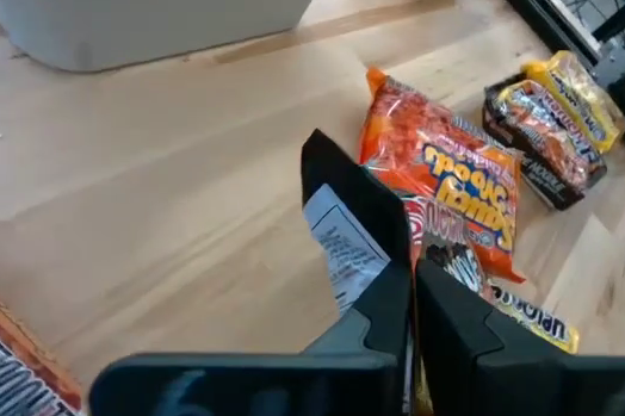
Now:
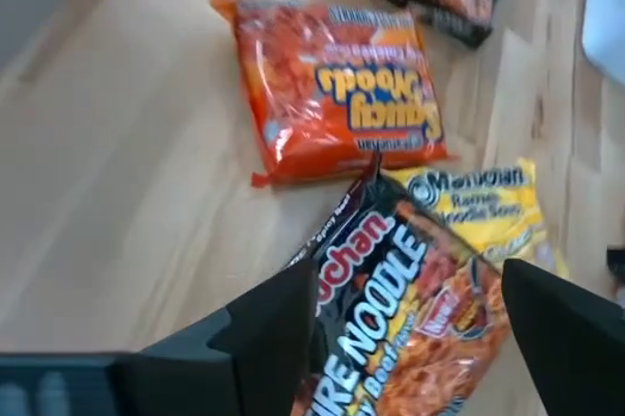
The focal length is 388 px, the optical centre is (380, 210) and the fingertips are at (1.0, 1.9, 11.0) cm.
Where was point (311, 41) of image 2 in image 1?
[431, 126]
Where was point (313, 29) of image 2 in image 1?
[435, 119]
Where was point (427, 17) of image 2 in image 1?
[526, 165]
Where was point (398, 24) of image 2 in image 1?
[503, 152]
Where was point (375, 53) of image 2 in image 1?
[477, 158]
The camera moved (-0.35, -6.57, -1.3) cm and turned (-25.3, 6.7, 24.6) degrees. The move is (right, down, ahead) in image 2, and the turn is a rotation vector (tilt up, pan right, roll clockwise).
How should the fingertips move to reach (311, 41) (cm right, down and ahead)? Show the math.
Same point in image 1: (431, 126)
Lens distortion: small
Without the rotation = (431, 126) rotated by (25.3, -6.7, -24.6) degrees = (301, -89)
Parallax in y = -89 - 41 = -130 px
Pixels from centre = -89 - 210 = -299 px
Depth = (focal length × move down - pixels from centre × move ahead) / parallax = (388 × (-6.57) - (-299) × (-1.3)) / (-130) = (-2549.16 - 388.7) / (-130) = -2937.86 / (-130) = 22.6 cm
Right of the camera ≈ -4.0 cm
Down from the camera ≈ -10.0 cm
Offset = (right, down, depth) - fingertips = (-4.0, -10.0, 22.6) - (1.0, 1.9, 11.0) = (-5.0, -11.9, 11.6) cm
Is that point where the fingertips would close? no
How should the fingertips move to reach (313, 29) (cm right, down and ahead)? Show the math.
Same point in image 1: (435, 119)
Lens distortion: small
Without the rotation = (435, 119) rotated by (25.3, -6.7, -24.6) degrees = (302, -101)
Parallax in y = -101 - 29 = -130 px
Pixels from centre = -101 - 210 = -311 px
Depth = (focal length × move down - pixels from centre × move ahead) / parallax = (388 × (-6.57) - (-311) × (-1.3)) / (-130) = (-2549.16 - 404.3) / (-130) = -2953.46 / (-130) = 22.7 cm
Right of the camera = (x - centre x) × depth / focal length = (313 - 380) × 22.7 / 388 = -3.9 cm
Down from the camera = (y - centre y) × depth / focal length = (29 - 210) × 22.7 / 388 = -10.6 cm
Offset = (right, down, depth) - fingertips = (-3.9, -10.6, 22.7) - (1.0, 1.9, 11.0) = (-4.9, -12.5, 11.7) cm
Is that point where the fingertips would close? no
